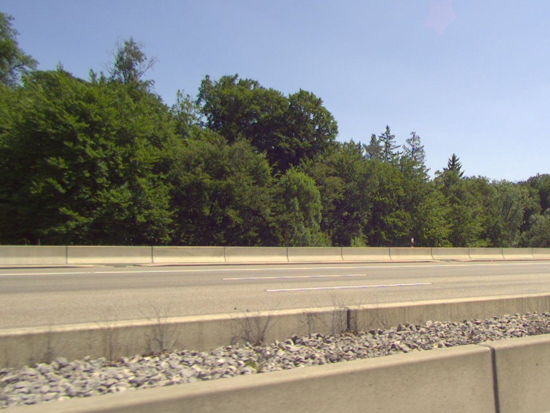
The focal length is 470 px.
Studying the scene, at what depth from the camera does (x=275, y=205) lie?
153ft

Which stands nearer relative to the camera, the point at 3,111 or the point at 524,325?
the point at 524,325

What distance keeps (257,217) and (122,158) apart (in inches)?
596

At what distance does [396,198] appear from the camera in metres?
72.4

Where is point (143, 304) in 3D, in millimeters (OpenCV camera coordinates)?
(-2637, 1912, 9746)

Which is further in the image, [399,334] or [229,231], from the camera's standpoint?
[229,231]

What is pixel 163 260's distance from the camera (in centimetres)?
2224

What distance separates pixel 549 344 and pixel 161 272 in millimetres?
15461

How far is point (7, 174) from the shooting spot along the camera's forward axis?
37.8 metres

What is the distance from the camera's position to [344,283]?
1364cm

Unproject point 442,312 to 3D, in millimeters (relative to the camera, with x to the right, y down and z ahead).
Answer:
(1840, 1111, 4904)

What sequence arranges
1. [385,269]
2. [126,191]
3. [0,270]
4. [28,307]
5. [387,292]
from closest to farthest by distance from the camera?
[28,307], [387,292], [0,270], [385,269], [126,191]

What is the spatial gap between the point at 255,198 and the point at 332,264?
21.0 metres

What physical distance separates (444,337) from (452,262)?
73.7 ft

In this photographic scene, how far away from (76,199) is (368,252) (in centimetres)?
2177

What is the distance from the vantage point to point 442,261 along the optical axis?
25.1 m

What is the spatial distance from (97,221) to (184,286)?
25.3 meters

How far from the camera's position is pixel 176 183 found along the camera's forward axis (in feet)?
133

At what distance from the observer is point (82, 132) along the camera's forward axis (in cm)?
3626

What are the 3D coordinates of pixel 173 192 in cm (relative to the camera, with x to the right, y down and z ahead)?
(-853, -109, 4168)

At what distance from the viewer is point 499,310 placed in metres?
5.25

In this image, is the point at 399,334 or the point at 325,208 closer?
the point at 399,334

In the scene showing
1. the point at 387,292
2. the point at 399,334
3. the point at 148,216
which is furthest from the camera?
the point at 148,216
